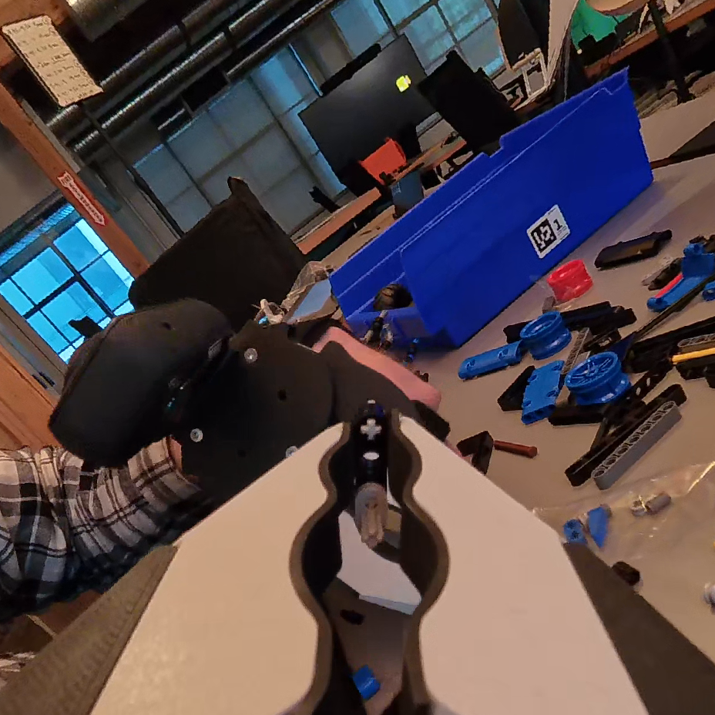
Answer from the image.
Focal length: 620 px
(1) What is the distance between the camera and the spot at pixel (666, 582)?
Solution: Approx. 21.0 cm.
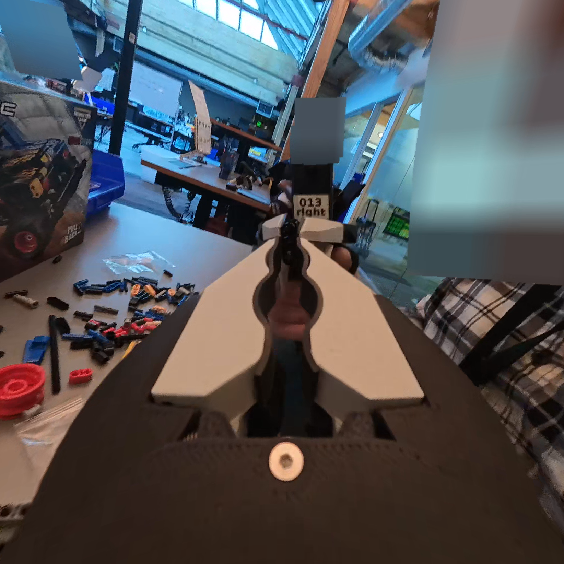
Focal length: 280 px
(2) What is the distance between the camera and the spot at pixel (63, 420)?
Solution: Approx. 19.9 cm.
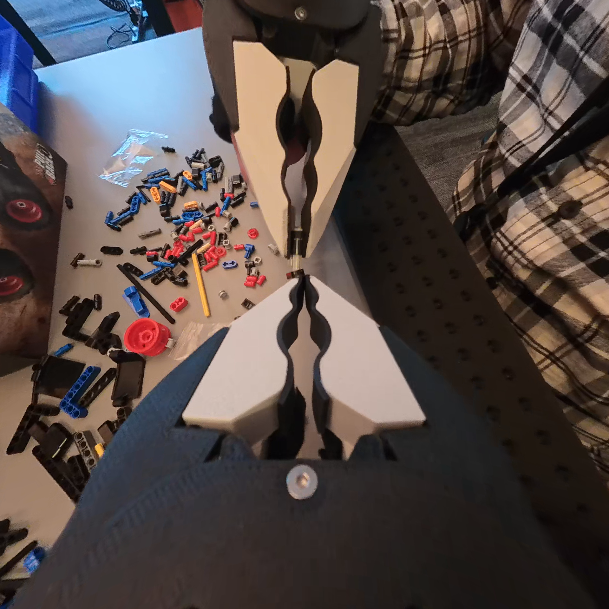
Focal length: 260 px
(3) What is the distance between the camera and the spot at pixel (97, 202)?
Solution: Approx. 30.3 cm.
